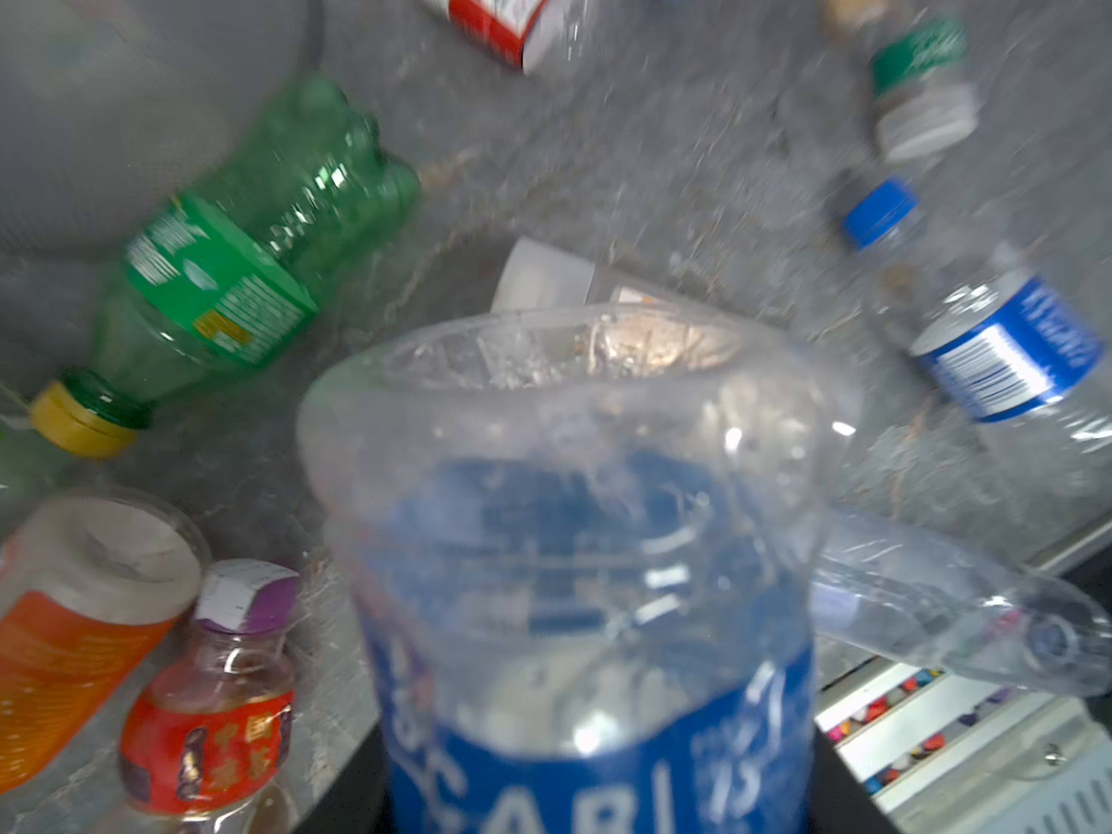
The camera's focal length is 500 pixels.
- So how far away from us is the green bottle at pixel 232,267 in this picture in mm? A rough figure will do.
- Its depth is about 177 mm.
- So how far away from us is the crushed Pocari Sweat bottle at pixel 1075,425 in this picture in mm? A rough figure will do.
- Its depth is about 214 mm.
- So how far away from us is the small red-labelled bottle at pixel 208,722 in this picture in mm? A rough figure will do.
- Its depth is about 176 mm.
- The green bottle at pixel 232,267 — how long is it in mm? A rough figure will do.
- I'd put the green bottle at pixel 232,267 at 161 mm.
